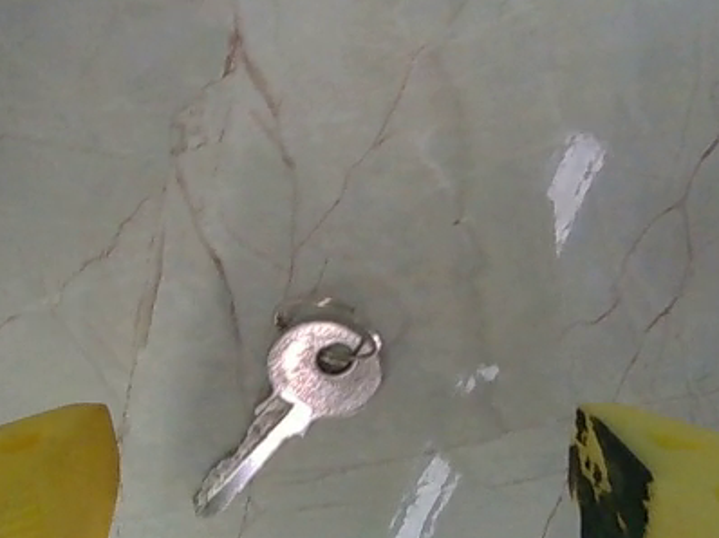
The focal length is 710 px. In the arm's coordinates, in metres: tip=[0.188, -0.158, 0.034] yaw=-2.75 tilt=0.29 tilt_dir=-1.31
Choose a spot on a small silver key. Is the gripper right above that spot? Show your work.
Small silver key: pixel (297, 394)
Going straight down, the gripper lands at: (335, 358)
Gap right in the picture ≈ -0.006 m
Gap up in the picture ≈ -0.007 m
Picture right, in the arm's axes = (cos(yaw), sin(yaw)) = (cos(-2.75), sin(-2.75)) = (-0.924, -0.382)
Picture up, in the arm's axes = (-sin(yaw), cos(yaw)) = (0.382, -0.924)
Move = gap right · picture right + gap up · picture up = -0.006 · (-0.924, -0.382) + (-0.007) · (0.382, -0.924) = (0.003, 0.009) m
New position = tip + move = (0.188, -0.158) + (0.003, 0.009) = (0.191, -0.149) m
Distance to move = √(0.003² + 0.009²) = 0.009 m
Lined up (within 0.02 m)? 0.009 < 0.02, so yes
